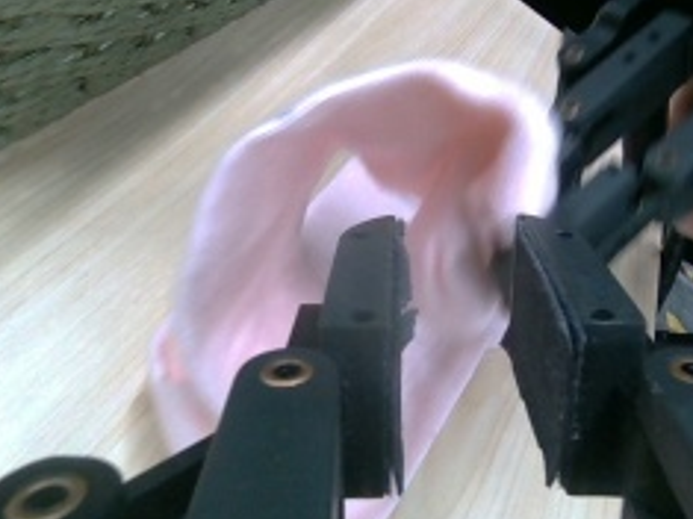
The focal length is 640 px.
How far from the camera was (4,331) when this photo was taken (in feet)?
0.517

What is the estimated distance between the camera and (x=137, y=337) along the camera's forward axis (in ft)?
0.560

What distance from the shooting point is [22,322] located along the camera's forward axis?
0.160 metres

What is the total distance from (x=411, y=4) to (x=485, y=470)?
0.260 meters

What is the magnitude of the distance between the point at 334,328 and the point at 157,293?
4.53 inches

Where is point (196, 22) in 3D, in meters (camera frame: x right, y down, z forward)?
(-0.055, -0.088, 0.236)

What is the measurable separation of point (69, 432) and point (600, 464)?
120 mm

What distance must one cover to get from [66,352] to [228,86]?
0.121 m

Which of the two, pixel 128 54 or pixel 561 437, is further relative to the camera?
pixel 128 54

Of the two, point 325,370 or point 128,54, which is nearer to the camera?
point 325,370

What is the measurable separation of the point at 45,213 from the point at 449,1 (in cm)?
28.5

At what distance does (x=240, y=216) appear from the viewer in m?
0.141

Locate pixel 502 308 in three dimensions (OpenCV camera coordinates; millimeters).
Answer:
(32, 10, 127)

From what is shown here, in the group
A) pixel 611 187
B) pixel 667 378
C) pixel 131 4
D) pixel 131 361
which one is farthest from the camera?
pixel 131 4

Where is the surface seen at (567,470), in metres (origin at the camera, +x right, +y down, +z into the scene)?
(0.027, 0.026, 0.077)

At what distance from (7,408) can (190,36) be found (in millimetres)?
148

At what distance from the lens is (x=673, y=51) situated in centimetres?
16.2

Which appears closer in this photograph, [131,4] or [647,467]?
[647,467]

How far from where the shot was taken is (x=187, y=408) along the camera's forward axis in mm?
153

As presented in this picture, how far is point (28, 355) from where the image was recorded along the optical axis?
157 millimetres

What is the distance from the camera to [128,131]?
20.9 centimetres

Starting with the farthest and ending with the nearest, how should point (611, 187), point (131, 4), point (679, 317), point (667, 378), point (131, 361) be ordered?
point (679, 317), point (131, 4), point (131, 361), point (611, 187), point (667, 378)

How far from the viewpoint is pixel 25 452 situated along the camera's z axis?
0.145 metres
